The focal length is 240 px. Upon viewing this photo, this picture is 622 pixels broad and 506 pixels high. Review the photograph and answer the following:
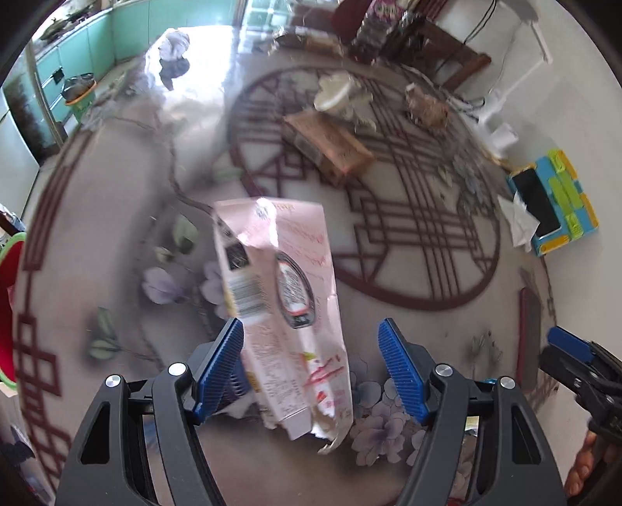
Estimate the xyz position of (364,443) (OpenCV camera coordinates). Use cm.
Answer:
(4.2, 14.4, 14.6)

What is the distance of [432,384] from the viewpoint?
0.066 meters

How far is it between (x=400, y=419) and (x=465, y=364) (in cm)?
9.8

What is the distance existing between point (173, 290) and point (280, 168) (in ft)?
0.463

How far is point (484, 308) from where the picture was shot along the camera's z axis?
230 millimetres

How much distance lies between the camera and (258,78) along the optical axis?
259 millimetres

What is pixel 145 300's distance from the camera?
5.47 inches

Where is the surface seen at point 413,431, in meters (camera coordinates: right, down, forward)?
(0.091, 0.151, 0.159)

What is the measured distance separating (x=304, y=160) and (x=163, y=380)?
216mm

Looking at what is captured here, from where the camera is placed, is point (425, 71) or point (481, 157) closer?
point (481, 157)

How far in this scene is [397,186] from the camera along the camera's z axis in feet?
0.810

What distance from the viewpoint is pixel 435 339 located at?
0.195 m

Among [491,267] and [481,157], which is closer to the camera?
[491,267]

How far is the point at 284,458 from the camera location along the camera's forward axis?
0.420 feet

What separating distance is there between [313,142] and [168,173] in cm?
13.7

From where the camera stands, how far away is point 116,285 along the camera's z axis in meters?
0.134
